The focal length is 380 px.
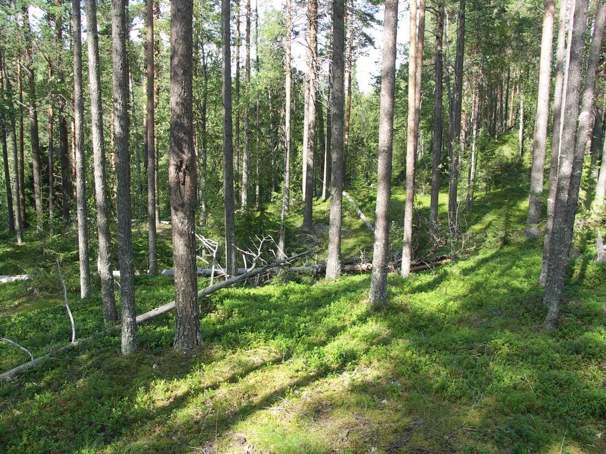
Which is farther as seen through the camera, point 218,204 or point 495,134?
point 495,134

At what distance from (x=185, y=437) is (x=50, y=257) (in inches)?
533

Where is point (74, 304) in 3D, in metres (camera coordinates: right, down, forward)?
(-6.59, 2.23, 10.89)

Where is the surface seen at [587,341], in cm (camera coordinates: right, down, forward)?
(546, 220, 724)

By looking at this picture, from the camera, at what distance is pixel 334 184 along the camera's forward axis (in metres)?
12.5

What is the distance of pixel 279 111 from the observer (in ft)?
98.3

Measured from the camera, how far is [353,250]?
1803 centimetres

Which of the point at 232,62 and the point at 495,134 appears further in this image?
the point at 495,134

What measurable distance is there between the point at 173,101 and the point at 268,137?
21.5 metres

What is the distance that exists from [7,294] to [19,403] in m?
9.31

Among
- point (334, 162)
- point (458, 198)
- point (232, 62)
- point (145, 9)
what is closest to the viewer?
point (334, 162)

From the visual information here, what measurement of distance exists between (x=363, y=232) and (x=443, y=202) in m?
8.21

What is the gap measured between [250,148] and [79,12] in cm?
1734

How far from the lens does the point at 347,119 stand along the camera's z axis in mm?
25812

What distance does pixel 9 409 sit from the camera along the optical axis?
6125mm

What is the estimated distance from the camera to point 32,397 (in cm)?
644

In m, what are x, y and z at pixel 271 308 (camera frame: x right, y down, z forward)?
(-0.83, 2.18, 10.10)

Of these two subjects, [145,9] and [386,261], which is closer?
[386,261]

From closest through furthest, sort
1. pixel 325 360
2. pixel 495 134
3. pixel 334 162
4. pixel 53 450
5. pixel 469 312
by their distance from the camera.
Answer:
pixel 53 450 → pixel 325 360 → pixel 469 312 → pixel 334 162 → pixel 495 134

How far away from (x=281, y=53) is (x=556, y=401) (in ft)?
64.0

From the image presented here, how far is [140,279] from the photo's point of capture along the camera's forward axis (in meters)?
13.8

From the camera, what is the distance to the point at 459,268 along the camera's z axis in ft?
41.3

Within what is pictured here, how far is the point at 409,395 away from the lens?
251 inches
